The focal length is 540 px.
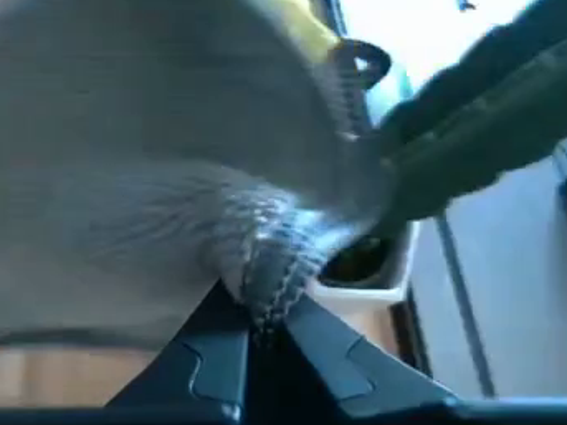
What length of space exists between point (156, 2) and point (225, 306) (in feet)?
0.279

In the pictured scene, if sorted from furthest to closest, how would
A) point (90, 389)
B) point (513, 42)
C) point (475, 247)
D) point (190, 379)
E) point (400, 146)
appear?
point (475, 247) → point (90, 389) → point (400, 146) → point (513, 42) → point (190, 379)

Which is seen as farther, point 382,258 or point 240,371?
point 382,258

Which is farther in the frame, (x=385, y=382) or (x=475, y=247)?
(x=475, y=247)

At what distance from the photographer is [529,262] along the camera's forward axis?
2525mm

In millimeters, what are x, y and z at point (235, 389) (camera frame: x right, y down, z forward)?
(-6, 20, 62)

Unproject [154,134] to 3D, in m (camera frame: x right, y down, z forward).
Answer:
(-0.032, -0.019, 0.131)

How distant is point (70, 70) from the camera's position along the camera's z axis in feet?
0.436

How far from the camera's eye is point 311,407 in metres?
0.069

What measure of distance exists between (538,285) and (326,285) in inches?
94.18

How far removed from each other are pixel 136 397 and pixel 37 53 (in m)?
0.109

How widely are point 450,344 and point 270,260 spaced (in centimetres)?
205.0

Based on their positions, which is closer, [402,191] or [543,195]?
[402,191]

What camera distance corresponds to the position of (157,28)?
0.432 ft

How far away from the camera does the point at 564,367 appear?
92.55 inches

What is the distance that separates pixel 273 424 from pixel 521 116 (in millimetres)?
227

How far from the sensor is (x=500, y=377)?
6.814ft

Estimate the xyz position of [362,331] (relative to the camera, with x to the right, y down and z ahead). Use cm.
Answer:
(7.5, 11.6, 54.3)

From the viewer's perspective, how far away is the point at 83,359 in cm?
37.2

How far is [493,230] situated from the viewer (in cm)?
245.2

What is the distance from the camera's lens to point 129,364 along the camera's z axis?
392 mm

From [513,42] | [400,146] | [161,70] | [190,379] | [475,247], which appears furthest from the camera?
[475,247]

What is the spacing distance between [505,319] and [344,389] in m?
2.367
